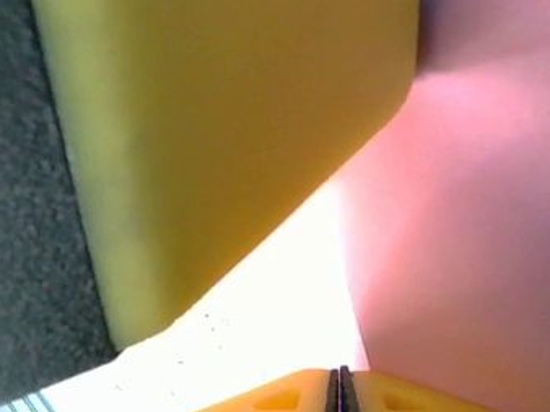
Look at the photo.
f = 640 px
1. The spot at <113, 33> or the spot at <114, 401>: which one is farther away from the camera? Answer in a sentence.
That's the spot at <114, 401>.
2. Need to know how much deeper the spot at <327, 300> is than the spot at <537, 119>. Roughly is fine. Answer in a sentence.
That's about 37 mm.
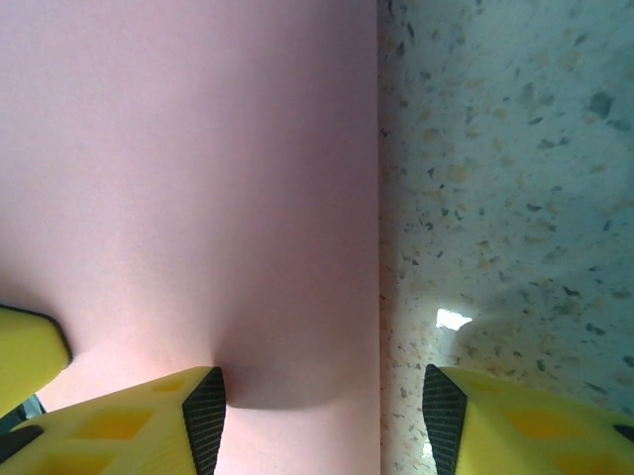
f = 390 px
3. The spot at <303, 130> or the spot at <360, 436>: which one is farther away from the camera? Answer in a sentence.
That's the spot at <360, 436>.
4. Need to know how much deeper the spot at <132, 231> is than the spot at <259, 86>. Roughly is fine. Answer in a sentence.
That's about 21 mm.
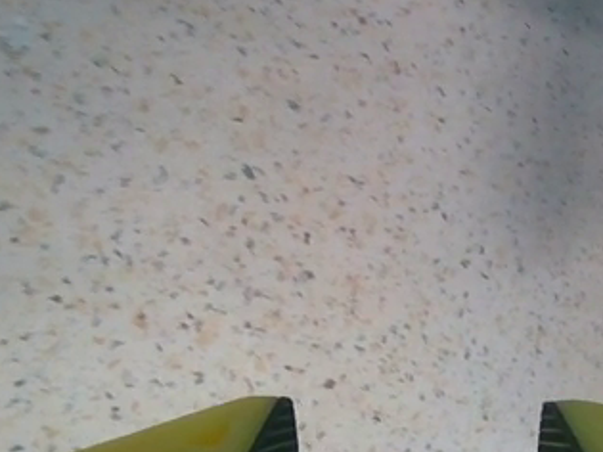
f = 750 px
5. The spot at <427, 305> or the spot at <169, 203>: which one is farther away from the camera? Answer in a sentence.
That's the spot at <427, 305>.
